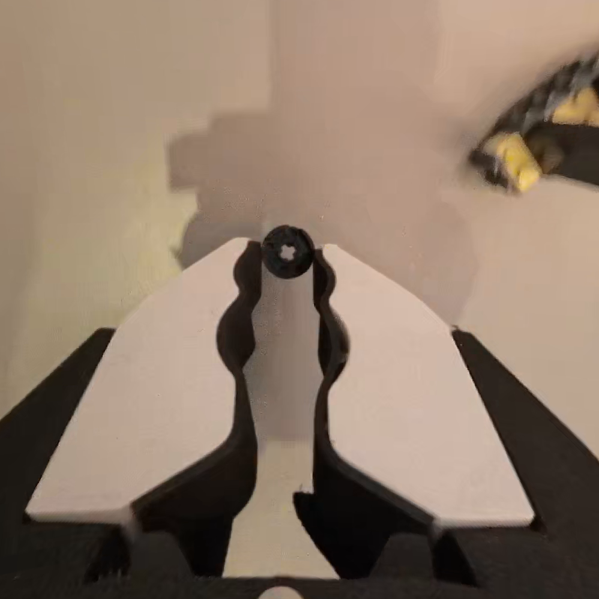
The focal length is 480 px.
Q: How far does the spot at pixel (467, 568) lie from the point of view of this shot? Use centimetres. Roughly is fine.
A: Roughly 6 centimeters.
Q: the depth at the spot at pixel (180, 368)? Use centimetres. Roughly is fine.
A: Roughly 9 centimeters.
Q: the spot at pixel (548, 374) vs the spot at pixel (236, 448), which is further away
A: The spot at pixel (548, 374).
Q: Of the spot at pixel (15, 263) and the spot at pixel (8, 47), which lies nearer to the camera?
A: The spot at pixel (8, 47).
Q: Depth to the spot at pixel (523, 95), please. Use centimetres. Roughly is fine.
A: Roughly 15 centimeters.
